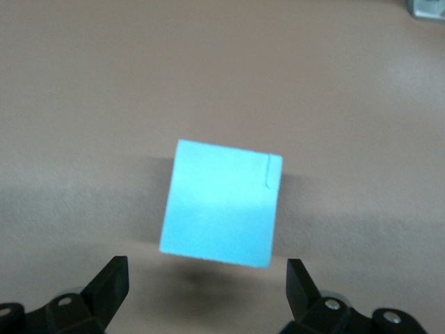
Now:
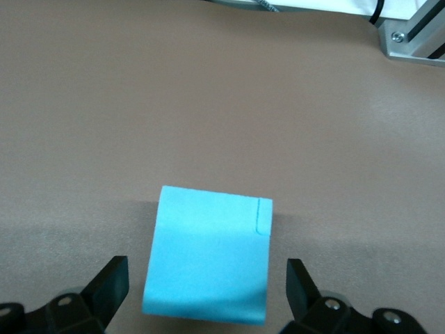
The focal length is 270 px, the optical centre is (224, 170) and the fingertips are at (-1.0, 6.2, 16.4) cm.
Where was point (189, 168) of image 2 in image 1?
[203, 126]
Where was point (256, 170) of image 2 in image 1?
[269, 130]
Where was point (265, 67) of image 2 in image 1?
[283, 27]
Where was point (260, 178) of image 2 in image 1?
[272, 138]
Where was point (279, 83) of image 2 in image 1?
[296, 43]
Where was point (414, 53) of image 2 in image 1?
[442, 13]
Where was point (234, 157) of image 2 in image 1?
[247, 117]
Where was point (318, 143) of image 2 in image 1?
[332, 106]
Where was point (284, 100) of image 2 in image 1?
[300, 62]
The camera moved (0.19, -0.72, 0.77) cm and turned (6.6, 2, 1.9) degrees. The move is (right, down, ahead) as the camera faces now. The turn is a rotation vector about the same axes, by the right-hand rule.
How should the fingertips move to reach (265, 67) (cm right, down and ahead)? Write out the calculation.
Match in image 1: (283, 27)
Lens distortion: small
Corrected for the turn = (283, 27) rotated by (-6.6, -2, -1.9) degrees = (266, 64)
Shift in y = 64 - 67 = -3 px, too small to triangulate
Depth by eye ~ 23.7 cm
Right of the camera = (x - centre x) * depth / focal length = (265 - 224) * 23.7 / 270 = 3.6 cm
Down from the camera = (y - centre y) * depth / focal length = (67 - 170) * 23.7 / 270 = -9.0 cm
From the fingertips = (right, down, depth) - fingertips = (3.6, -9.0, 23.7) - (-1.0, 6.2, 16.4) = (4.6, -15.2, 7.3) cm
Between the fingers? no
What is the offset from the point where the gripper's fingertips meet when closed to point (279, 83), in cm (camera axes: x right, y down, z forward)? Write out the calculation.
Match in image 1: (296, 43)
Lens distortion: small
Corrected for the turn = (296, 43) rotated by (-6.6, -2, -1.9) degrees = (279, 78)
Shift in y = 78 - 83 = -5 px, too small to triangulate
Depth by eye ~ 23.3 cm
Right of the camera = (x - centre x) * depth / focal length = (279 - 224) * 23.3 / 270 = 4.7 cm
Down from the camera = (y - centre y) * depth / focal length = (83 - 170) * 23.3 / 270 = -7.5 cm
From the fingertips = (right, down, depth) - fingertips = (4.7, -7.5, 23.3) - (-1.0, 6.2, 16.4) = (5.7, -13.7, 6.9) cm
Between the fingers? no
